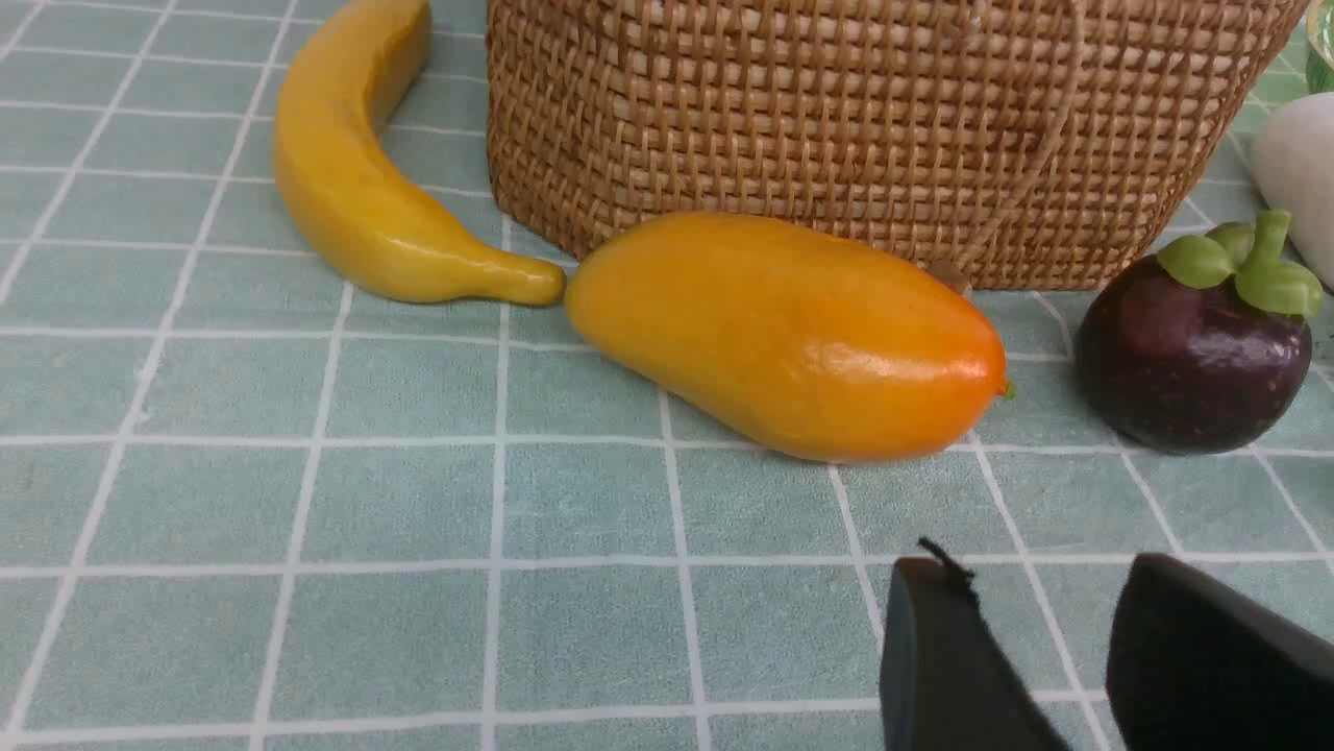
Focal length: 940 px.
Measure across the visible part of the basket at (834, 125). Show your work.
True size: about 23.5 cm
Edge pixels: (488, 145), (1215, 145)
Size in the image = 1215 - 488 = 727 px
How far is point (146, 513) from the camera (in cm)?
23.2
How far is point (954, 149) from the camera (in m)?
0.28
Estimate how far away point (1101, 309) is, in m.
0.28
